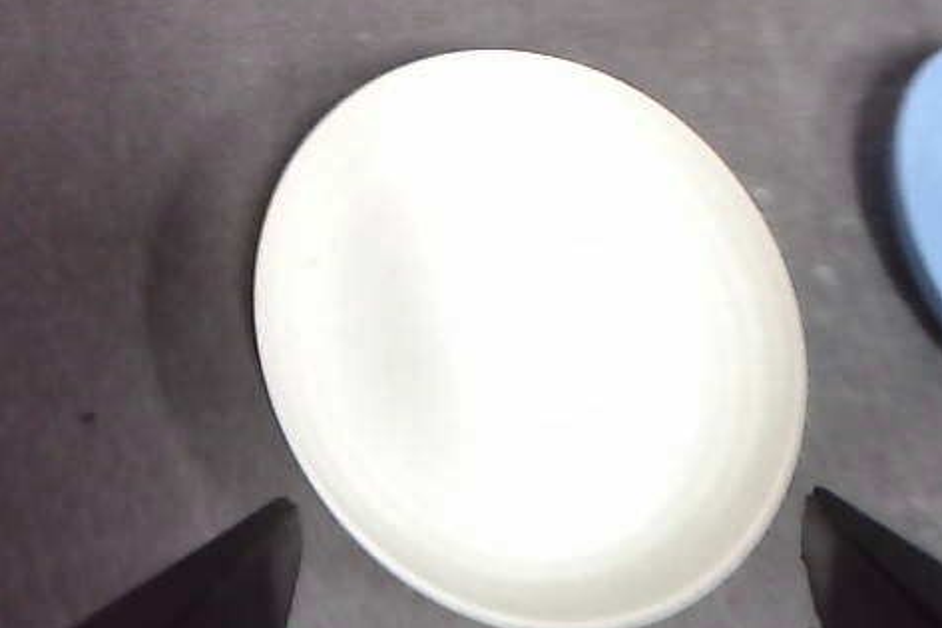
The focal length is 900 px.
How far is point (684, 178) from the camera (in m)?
0.365
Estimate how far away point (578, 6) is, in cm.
39.2
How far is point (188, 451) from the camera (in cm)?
27.4
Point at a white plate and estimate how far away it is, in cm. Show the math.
Position in the image: (528, 319)
Endpoints: (316, 127), (744, 556)
Size in the image = √((744 - 316)² + (556 - 127)²) = 606 px
Actual size ≈ 20.4 cm
Depth = focal length × actual size / size in the image = 900 × 20.4 / 606 = 30.3 cm
